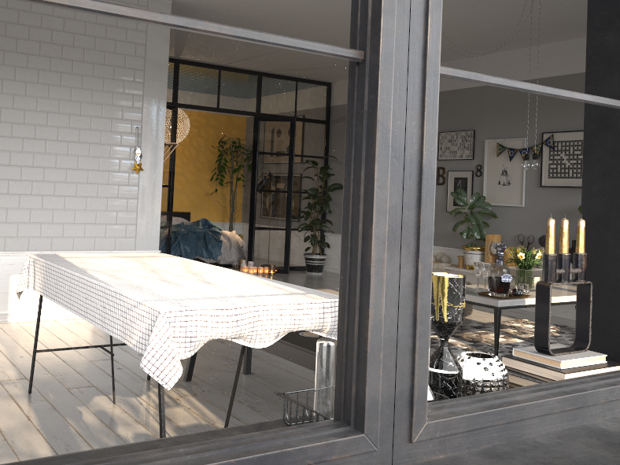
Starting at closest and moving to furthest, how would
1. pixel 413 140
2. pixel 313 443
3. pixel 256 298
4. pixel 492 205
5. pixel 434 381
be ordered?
pixel 313 443 < pixel 413 140 < pixel 434 381 < pixel 256 298 < pixel 492 205

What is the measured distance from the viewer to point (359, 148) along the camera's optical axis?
1.02m

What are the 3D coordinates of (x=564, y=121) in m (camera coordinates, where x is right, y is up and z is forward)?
(2.77, 1.21, 7.63)

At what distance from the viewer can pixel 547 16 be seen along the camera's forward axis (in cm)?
664

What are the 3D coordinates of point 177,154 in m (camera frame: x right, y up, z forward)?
(-2.40, 1.41, 12.45)

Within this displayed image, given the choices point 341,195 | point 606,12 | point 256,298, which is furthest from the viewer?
point 341,195

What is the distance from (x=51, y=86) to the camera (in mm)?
5857

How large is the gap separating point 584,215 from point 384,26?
101cm

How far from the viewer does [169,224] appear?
31.3 feet

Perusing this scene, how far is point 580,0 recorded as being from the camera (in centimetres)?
606

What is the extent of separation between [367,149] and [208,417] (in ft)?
9.81

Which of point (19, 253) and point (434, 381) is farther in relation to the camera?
point (19, 253)

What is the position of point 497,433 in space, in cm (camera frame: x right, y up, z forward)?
(31, -33, 119)

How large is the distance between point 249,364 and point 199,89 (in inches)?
236

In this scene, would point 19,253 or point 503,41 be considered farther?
point 503,41

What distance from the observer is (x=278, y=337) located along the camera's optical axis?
266 cm

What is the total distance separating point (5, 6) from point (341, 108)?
6073mm

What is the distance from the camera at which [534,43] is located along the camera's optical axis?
306 inches

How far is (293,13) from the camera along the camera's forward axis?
6834mm

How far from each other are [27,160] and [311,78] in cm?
573

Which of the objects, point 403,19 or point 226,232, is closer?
point 403,19

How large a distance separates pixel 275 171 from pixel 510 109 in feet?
11.7

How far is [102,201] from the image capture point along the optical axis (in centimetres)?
620
